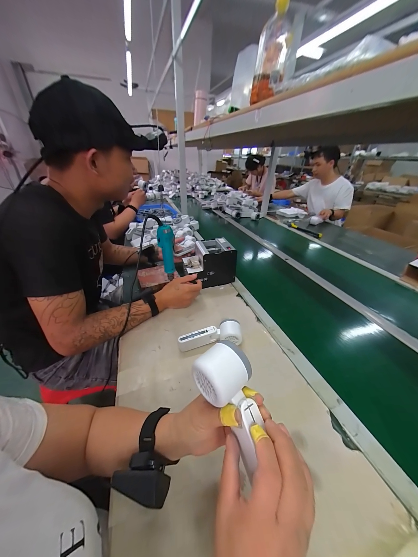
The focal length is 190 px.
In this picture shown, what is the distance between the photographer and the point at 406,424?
0.434 m

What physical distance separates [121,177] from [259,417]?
55.5 centimetres

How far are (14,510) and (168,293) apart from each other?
44.7cm

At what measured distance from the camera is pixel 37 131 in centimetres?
38.1

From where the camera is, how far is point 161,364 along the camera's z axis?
17.94 inches

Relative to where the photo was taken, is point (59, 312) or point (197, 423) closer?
point (197, 423)

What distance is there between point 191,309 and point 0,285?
1.553 feet

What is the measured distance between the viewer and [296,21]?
2.868 ft

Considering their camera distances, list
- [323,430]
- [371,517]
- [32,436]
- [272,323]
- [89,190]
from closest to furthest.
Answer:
[32,436], [371,517], [323,430], [89,190], [272,323]

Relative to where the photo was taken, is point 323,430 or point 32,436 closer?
point 32,436

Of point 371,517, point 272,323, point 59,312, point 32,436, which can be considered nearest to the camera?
point 32,436

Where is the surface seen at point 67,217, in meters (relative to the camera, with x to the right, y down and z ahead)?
(-0.335, -0.144, 0.442)

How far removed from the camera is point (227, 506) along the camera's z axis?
6.81 inches

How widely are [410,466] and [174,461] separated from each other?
503 millimetres

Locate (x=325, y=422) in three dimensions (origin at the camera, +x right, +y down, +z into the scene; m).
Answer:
(0.224, 0.276, 0.360)

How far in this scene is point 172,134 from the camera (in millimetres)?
1283

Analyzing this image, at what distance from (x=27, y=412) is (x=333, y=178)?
6.593 ft

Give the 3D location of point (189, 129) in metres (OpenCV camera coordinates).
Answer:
(-0.104, -0.793, 0.993)

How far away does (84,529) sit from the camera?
0.193 meters

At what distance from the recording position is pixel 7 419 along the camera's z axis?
8.04 inches

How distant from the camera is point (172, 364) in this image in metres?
0.459

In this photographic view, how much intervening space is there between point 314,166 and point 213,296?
1.431 m

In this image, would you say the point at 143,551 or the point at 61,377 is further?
the point at 61,377
